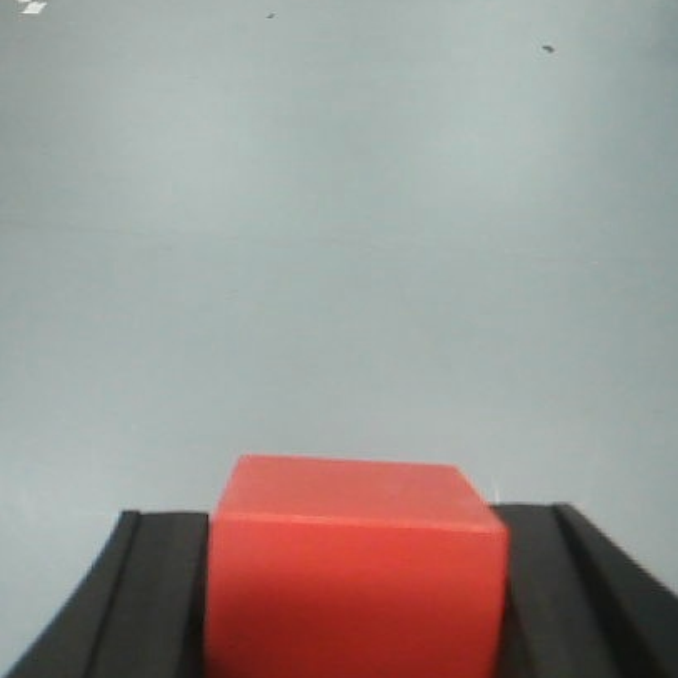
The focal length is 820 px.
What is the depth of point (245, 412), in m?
1.317
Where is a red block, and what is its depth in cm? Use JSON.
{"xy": [357, 572], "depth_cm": 9.4}
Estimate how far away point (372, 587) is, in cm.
9.4
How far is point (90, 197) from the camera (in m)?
1.746
